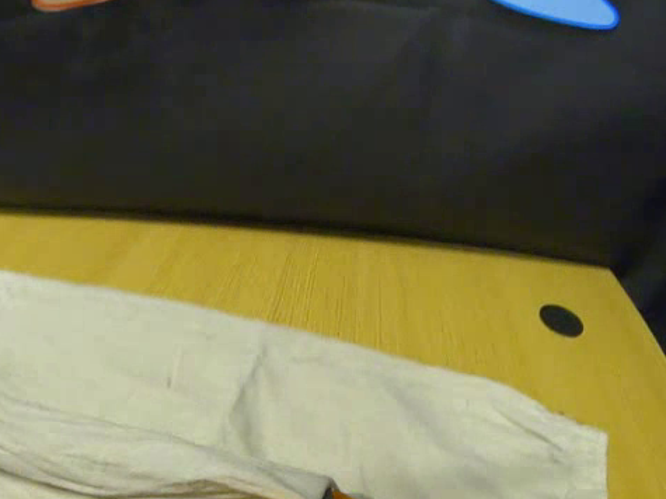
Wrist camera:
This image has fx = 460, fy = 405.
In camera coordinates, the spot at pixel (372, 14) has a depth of 14 inches.
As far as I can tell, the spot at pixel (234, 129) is 17 inches from the camera.
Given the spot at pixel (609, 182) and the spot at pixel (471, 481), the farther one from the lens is the spot at pixel (609, 182).
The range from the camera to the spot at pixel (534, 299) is 19 inches.
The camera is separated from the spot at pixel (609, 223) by 20 inches.
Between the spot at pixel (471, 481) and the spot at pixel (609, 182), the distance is 16 inches.
